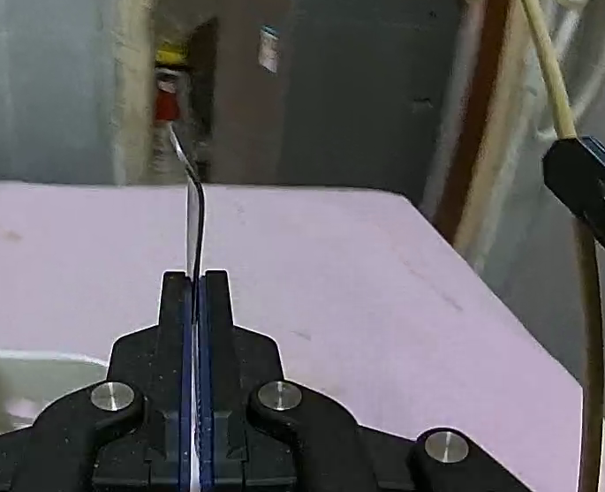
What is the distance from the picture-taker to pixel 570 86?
3.157 feet

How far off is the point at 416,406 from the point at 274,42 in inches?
39.78

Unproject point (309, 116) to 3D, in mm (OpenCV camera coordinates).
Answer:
(20, -299, 1241)

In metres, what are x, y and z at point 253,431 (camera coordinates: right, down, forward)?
(-0.006, 0.029, 0.081)

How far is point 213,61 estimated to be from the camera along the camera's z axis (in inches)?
62.60

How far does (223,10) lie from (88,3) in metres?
0.879

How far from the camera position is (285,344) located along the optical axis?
406 millimetres

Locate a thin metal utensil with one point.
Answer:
[193, 200]

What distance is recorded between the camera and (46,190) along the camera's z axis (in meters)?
0.512

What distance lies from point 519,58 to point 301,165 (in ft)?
1.933

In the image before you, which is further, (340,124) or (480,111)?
(340,124)

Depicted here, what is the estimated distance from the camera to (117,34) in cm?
65.9

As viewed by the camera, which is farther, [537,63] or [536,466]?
[537,63]

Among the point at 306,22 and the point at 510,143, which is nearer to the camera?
the point at 510,143

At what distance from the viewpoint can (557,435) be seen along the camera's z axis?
0.358m

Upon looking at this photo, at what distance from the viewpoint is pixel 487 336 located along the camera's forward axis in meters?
0.443

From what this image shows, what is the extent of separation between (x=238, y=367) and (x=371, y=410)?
296 millimetres

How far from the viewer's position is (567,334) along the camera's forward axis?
1.044 m
